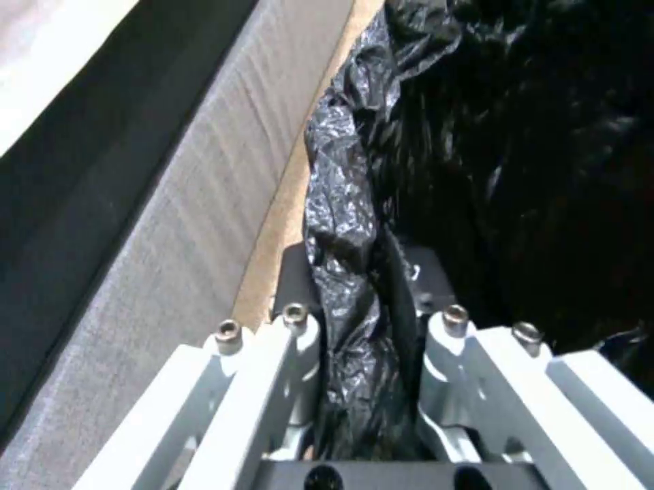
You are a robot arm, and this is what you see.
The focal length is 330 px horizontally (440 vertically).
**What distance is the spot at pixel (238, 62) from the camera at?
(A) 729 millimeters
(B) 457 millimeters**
B

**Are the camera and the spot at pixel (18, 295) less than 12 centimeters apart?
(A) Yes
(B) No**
B

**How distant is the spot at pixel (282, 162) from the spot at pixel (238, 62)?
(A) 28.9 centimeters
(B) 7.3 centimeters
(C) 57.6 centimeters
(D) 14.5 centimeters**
D

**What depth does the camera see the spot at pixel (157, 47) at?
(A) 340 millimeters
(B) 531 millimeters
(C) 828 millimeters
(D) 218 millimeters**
A

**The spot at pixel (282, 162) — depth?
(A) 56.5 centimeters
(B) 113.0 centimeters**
A

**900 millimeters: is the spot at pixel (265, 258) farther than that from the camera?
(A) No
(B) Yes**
A

